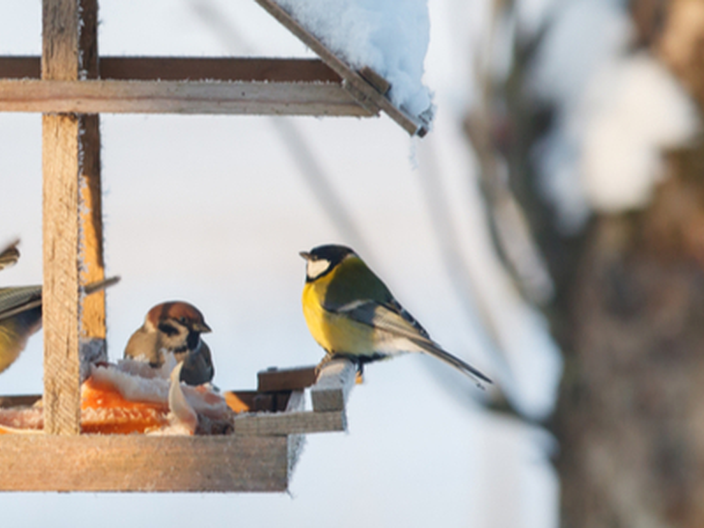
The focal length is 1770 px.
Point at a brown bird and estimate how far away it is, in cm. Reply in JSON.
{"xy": [175, 340], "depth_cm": 112.7}
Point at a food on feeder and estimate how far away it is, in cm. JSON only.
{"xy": [97, 412], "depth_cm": 94.2}
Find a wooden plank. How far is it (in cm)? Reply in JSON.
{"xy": [62, 99], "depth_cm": 88.6}
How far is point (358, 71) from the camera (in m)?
0.877
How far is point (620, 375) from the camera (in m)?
0.626
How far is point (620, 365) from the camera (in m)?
0.625
